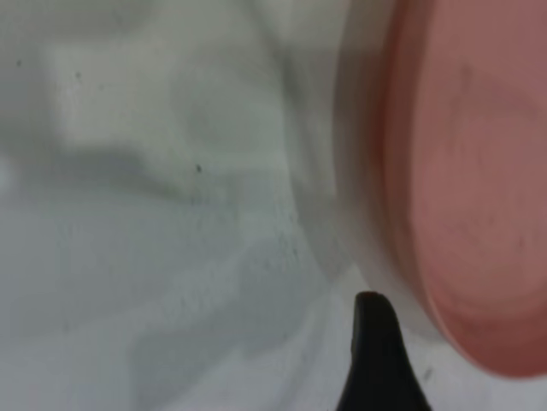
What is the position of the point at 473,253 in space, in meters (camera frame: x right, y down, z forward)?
(0.077, 0.017, 0.209)

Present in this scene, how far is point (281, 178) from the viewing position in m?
0.16

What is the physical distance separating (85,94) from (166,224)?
0.04 meters

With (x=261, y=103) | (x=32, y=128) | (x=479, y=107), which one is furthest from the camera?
(x=479, y=107)

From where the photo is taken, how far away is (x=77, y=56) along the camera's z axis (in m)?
0.12

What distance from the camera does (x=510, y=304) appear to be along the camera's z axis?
0.23 metres

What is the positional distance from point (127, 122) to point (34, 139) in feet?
0.07

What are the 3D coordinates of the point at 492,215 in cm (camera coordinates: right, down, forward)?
(8.5, 0.1, 20.9)

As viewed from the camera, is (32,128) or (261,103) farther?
(261,103)

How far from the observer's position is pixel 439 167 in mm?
184

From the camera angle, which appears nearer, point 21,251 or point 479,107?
point 21,251

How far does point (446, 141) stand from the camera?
0.18 m

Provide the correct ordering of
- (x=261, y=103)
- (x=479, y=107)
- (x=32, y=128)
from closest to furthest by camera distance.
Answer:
(x=32, y=128) < (x=261, y=103) < (x=479, y=107)

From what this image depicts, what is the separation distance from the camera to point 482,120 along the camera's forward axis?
191mm

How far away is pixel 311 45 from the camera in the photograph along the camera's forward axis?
0.15 metres

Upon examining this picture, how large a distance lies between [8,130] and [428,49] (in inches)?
4.80

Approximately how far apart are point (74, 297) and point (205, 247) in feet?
0.12

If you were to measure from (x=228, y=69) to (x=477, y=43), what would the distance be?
9.2 centimetres

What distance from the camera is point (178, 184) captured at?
14.0 cm

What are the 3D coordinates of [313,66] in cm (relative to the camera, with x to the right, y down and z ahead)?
(1.0, -4.2, 15.3)

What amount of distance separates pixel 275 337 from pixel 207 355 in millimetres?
24

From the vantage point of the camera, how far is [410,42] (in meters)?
0.16
